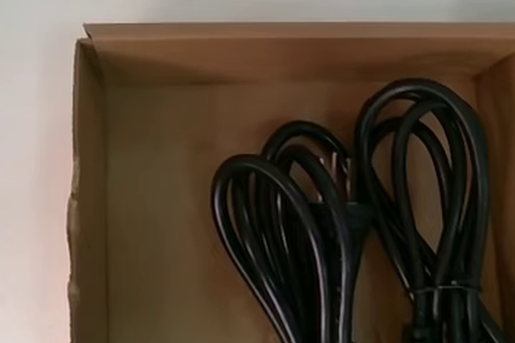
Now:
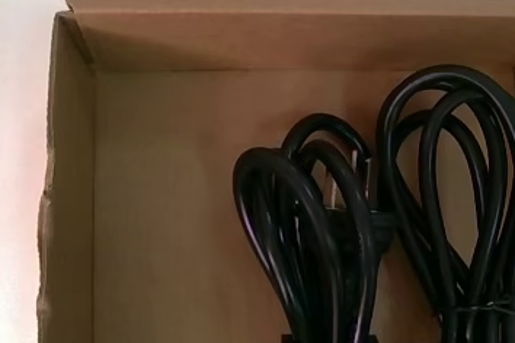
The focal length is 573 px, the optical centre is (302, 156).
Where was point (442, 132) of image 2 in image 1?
[412, 136]
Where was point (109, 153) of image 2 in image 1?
[122, 154]
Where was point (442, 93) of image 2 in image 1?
[411, 103]
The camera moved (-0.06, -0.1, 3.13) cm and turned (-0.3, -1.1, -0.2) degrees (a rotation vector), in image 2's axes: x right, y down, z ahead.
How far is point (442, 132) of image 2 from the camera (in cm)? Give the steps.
Match in image 1: (412, 136)
Lens distortion: small
Without the rotation = (412, 136) rotated by (0.3, 1.1, 0.2) degrees = (424, 133)
Parallax in x = 424 - 442 = -18 px
Pixels from centre = 424 - 302 = 122 px
Depth = (focal length × move right - pixels from centre × move ahead) / parallax = (573 × (-0.06) - 122 × 3.13) / (-18) = (-34.38 - 381.86) / (-18) = -416.24 / (-18) = 23.1 cm
